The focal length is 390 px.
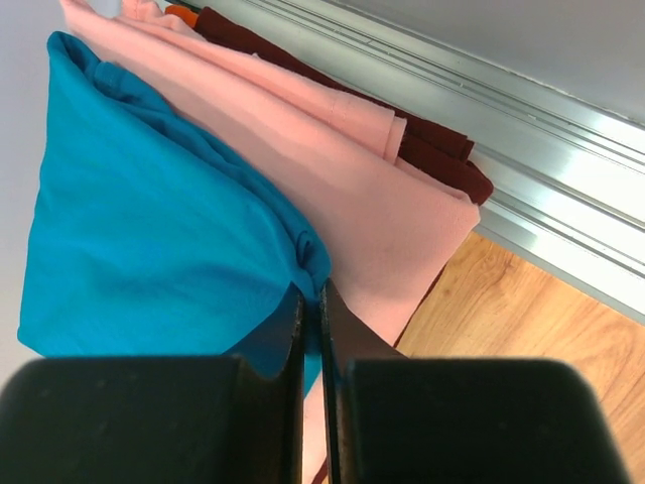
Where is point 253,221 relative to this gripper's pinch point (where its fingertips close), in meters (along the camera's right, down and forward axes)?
(-0.024, -0.028, 0.002)

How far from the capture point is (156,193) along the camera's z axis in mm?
173

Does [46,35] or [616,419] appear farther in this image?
[46,35]

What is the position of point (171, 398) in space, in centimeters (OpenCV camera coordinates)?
(-1.2, 1.3, 3.2)

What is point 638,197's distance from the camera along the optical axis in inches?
6.23

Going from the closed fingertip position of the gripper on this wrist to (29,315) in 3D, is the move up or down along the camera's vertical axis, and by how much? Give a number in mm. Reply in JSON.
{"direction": "down", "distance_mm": 32}

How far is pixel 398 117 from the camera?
16.0cm

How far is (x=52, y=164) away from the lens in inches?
8.14

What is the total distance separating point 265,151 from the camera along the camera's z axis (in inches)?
6.49

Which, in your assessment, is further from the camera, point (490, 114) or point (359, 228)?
point (490, 114)

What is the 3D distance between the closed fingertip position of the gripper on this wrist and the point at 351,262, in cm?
1.9

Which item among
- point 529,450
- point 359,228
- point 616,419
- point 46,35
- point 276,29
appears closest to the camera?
point 529,450

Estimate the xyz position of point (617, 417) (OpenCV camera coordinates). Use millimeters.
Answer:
(137, 81, 176)

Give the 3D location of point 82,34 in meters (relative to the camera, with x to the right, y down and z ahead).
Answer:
(-0.120, -0.105, 0.196)

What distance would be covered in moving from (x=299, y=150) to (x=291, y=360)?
9.9 centimetres

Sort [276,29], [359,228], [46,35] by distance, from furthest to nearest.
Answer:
[46,35], [276,29], [359,228]

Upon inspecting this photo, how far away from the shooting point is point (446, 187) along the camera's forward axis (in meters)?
0.14

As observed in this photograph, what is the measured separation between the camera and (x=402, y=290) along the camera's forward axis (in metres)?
0.15

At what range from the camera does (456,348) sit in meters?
0.21

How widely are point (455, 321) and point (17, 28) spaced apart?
32.6cm

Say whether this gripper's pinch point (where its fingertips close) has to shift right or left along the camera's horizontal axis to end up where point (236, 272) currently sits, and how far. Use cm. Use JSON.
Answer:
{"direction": "left", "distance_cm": 3.2}

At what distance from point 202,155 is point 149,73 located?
2.17 inches

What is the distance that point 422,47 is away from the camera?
0.658ft

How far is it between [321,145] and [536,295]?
0.12 m

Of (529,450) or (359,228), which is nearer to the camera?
(529,450)

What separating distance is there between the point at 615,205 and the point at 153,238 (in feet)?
0.66

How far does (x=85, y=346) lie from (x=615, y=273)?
0.918 ft
